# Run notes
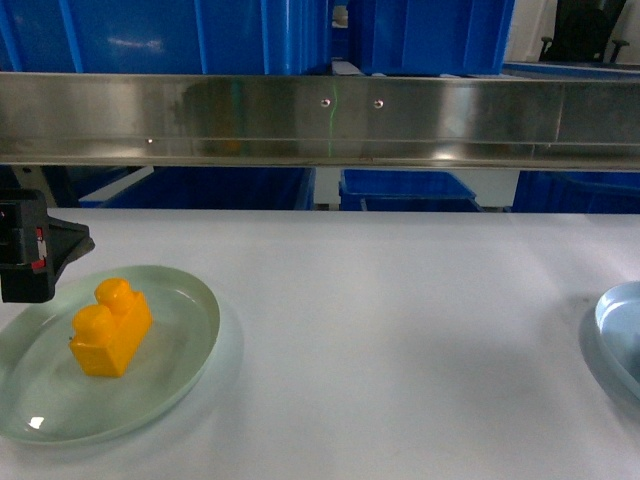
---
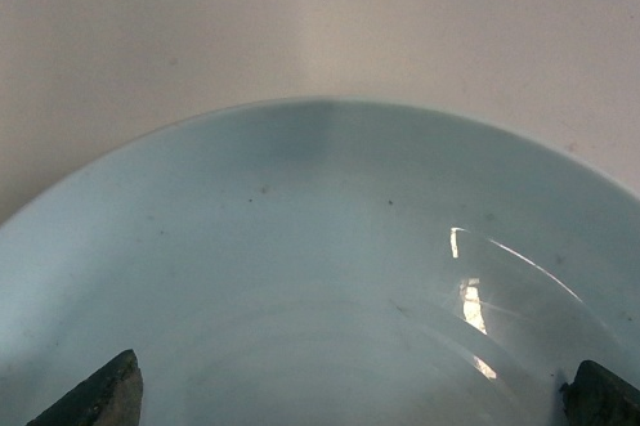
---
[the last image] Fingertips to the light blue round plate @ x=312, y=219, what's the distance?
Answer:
Approximately 0.037 m
